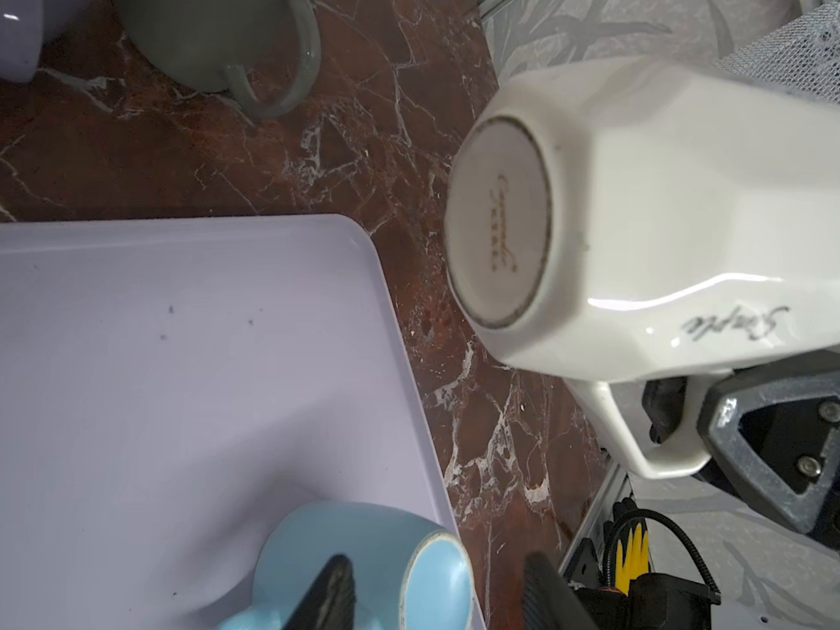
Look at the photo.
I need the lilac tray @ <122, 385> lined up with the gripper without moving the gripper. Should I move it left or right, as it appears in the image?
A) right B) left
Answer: A)
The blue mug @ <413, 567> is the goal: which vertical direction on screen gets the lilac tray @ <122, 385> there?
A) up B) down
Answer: B)
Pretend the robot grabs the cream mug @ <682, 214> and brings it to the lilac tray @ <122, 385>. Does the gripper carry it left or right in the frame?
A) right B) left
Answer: B)
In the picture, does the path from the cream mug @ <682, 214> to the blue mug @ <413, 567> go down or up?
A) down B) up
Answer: A)
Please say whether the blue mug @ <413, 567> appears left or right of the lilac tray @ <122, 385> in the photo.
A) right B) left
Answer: A)
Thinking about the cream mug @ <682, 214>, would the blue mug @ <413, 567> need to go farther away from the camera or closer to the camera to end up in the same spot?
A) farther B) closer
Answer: B)
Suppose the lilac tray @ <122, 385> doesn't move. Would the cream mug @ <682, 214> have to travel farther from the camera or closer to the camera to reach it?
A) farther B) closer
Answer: A)
